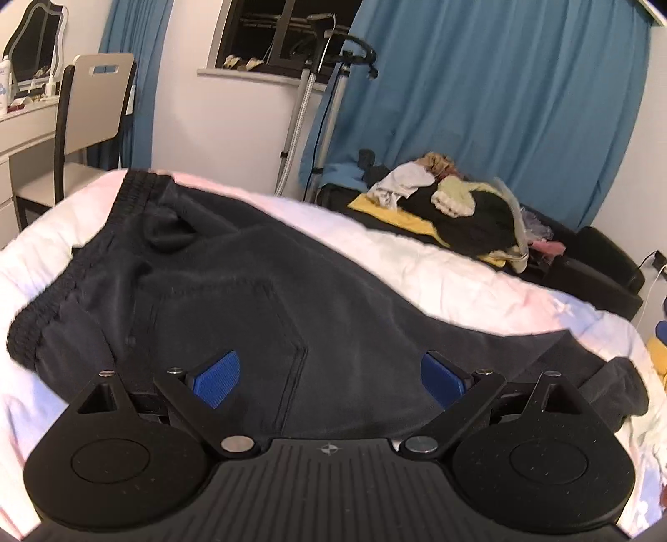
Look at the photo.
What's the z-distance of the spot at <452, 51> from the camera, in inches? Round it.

About 43 in.

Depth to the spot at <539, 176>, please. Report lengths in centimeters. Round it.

About 139 cm.

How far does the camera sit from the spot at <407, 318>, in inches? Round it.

About 15 in.

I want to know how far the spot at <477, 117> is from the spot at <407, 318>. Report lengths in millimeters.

About 1394 mm.

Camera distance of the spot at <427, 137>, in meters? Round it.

About 1.36 m.

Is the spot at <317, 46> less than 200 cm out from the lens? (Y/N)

Y.

